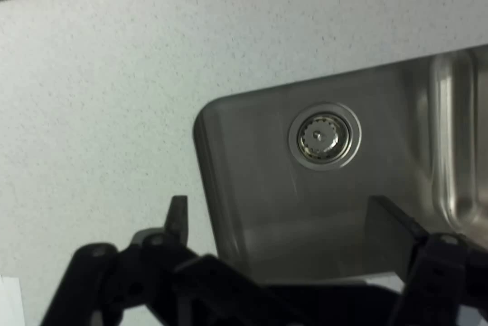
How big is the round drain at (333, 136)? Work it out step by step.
Actual span ≈ 11.7 cm
Opposite edges: (288, 136), (360, 136)
Span in the image = 360 - 288 = 72 px
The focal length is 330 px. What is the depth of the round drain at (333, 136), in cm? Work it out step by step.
Distance = focal length × actual span / span in the image = 330 × 11.7 / 72 = 53.6 cm
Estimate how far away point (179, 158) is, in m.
0.41
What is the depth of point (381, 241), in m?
0.15
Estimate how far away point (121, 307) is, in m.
0.12
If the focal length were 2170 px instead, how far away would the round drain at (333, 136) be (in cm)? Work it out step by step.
Distance = focal length × actual span / span in the image = 2170 × 11.7 / 72 = 352.6 cm
